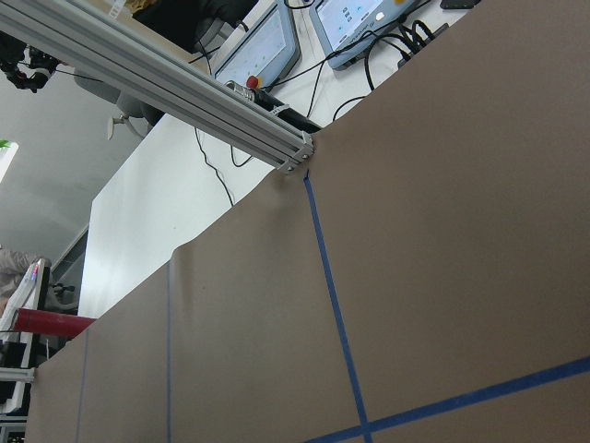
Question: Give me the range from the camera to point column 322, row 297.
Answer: 0.545 meters

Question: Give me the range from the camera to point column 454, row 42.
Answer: 0.508 meters

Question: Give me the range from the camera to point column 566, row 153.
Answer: 0.382 meters

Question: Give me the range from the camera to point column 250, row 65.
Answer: 1.031 meters

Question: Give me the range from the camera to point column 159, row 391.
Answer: 0.761 meters

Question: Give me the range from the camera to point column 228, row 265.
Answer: 0.719 meters

